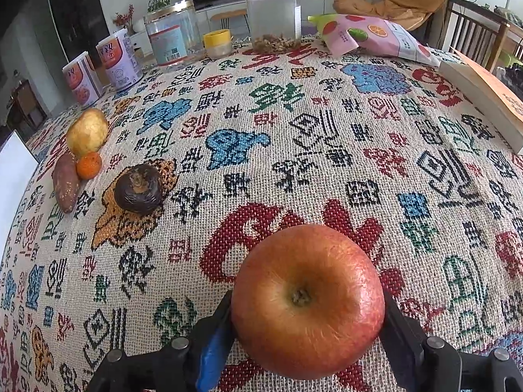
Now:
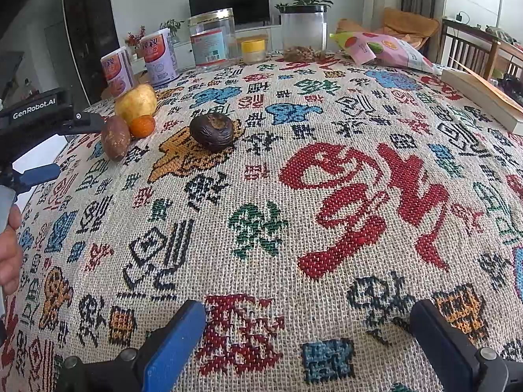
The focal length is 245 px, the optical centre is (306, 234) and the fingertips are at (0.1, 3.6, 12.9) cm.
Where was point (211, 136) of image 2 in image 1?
[135, 203]
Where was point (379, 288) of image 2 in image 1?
out of view
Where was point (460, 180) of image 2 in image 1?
[427, 256]
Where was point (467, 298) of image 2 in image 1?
out of view
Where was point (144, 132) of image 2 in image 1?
[90, 173]
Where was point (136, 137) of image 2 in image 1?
[84, 179]
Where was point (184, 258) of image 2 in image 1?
[123, 350]
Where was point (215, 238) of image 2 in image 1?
[143, 334]
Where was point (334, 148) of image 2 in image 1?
[268, 212]
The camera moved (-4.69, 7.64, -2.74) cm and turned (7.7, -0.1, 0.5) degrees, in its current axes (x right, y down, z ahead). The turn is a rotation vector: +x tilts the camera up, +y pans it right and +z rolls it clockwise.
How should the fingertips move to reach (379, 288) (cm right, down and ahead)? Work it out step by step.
In image 1: out of view, so can't triangulate
Depth by eye ≈ 11.6 cm
Right of the camera ≈ 3.6 cm
Down from the camera ≈ 2.7 cm
Offset = (right, down, depth) − fingertips = (3.6, 2.7, 11.6) − (0.1, 3.6, 12.9) = (3.5, -0.9, -1.3) cm
Between the fingers? maybe
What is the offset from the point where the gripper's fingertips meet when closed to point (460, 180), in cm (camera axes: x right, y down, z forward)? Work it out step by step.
In image 1: (427, 256)
Lens distortion: too large to triangulate
Depth by eye ≈ 16.6 cm
Right of the camera ≈ 12.4 cm
Down from the camera ≈ -4.4 cm
Offset = (right, down, depth) − fingertips = (12.4, -4.4, 16.6) − (0.1, 3.6, 12.9) = (12.3, -8.0, 3.7) cm
Between the fingers? no
